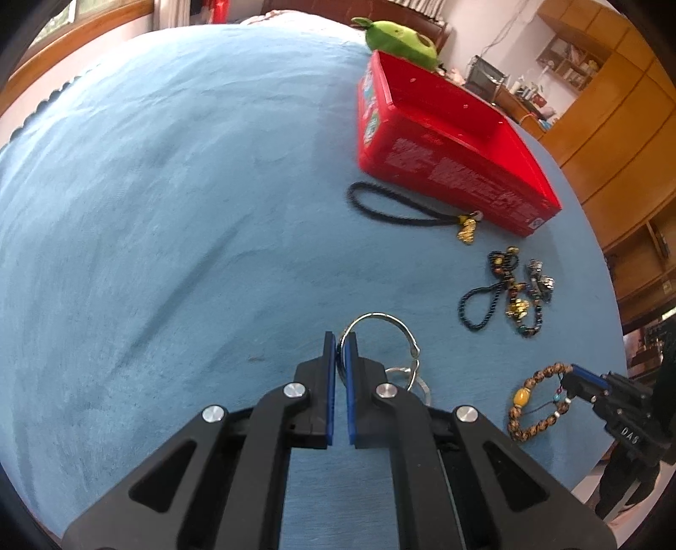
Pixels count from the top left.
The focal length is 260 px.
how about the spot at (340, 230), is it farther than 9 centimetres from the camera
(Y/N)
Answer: Y
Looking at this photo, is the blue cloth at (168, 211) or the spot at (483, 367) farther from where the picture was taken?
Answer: the spot at (483, 367)
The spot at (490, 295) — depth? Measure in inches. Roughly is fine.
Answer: 8 inches
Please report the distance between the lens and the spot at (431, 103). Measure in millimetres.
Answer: 331 millimetres
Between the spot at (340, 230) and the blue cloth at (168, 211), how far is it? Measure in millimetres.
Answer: 125 millimetres
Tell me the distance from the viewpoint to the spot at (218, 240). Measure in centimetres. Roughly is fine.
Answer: 15 centimetres
